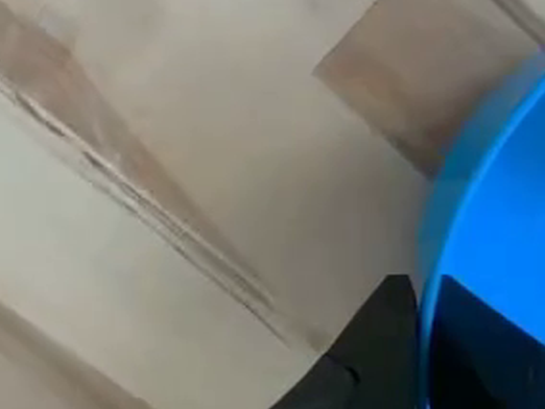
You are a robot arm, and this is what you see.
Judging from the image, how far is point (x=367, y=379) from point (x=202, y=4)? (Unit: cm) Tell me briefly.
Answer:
The 3D distance between point (x=367, y=379) and point (x=202, y=4) comes to 9 centimeters.
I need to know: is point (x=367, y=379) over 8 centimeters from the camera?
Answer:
No.
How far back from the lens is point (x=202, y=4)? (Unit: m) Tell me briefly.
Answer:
Point (x=202, y=4) sits 0.13 meters from the camera.
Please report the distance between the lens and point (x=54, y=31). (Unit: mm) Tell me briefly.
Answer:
From the viewpoint of this photo, point (x=54, y=31) is 134 millimeters away.
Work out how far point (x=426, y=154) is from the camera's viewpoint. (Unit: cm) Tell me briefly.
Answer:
Seen from the camera, point (x=426, y=154) lies at a depth of 13 centimeters.
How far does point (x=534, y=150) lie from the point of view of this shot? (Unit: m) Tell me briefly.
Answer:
Point (x=534, y=150) is at a depth of 0.12 meters.
